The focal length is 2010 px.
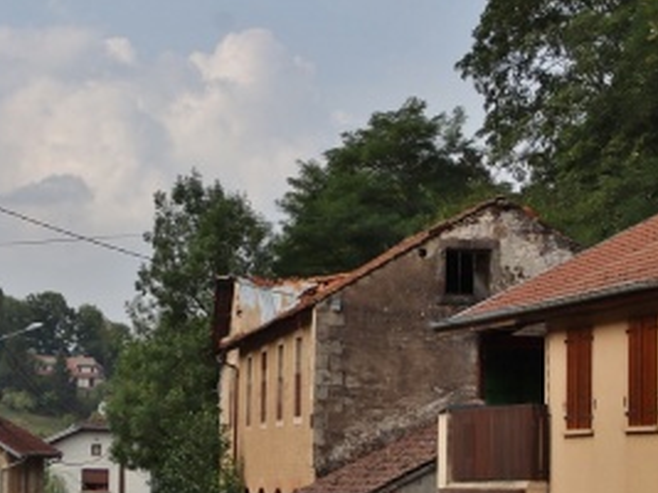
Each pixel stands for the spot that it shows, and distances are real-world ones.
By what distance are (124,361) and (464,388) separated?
33848 mm

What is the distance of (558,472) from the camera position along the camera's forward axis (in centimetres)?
3034

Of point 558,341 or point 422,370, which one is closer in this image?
point 558,341

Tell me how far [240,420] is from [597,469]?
21.0m

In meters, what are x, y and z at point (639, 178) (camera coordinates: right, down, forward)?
(7.49, -1.63, 49.13)

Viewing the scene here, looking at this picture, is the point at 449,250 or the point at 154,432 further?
the point at 154,432

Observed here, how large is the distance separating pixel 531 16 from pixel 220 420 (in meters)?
17.9

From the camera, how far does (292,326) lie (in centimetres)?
4201

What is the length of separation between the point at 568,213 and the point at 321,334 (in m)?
14.6

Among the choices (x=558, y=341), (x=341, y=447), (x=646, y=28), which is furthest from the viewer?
(x=646, y=28)

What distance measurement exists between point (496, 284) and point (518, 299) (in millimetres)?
9342

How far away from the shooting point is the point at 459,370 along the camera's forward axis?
40.3 metres

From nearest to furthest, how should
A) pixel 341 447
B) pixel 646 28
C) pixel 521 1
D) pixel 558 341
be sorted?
pixel 558 341, pixel 341 447, pixel 646 28, pixel 521 1

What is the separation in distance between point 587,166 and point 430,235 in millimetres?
15714

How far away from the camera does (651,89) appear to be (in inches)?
2008

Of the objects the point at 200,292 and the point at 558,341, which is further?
the point at 200,292

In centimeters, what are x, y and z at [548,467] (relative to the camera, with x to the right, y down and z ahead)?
(332, 335, 3066)

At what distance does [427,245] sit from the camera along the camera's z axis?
4044 centimetres

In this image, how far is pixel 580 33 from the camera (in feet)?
185

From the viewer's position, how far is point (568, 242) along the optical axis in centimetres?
4091

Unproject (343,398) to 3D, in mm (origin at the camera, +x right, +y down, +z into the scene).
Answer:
(291, 2987, 39576)

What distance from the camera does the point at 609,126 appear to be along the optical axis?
54.3 metres

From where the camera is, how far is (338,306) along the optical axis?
1558 inches
